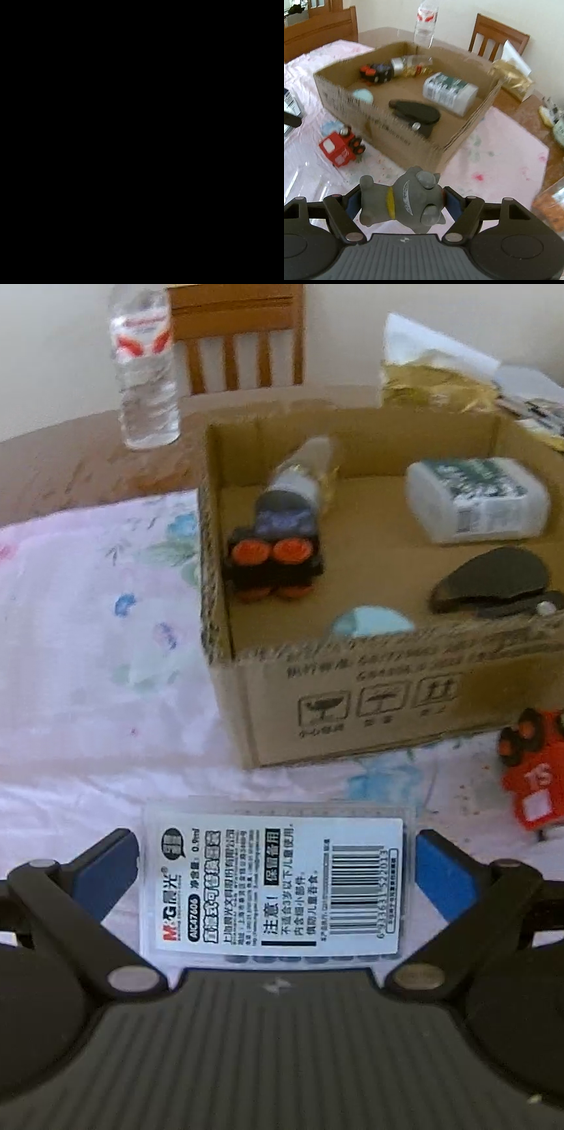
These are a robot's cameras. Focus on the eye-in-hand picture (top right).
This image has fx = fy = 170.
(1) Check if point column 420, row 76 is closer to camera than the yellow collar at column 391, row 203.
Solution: no
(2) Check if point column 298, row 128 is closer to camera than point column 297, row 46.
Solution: yes
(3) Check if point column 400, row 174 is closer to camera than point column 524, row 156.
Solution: yes
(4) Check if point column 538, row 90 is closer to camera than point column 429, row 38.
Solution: no
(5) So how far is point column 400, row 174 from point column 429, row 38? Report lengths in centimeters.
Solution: 47.2 cm
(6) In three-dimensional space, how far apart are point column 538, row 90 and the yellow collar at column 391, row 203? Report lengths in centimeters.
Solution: 131.6 cm
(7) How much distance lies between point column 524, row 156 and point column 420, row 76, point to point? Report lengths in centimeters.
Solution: 27.5 cm
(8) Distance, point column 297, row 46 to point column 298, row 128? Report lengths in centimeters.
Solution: 50.4 cm
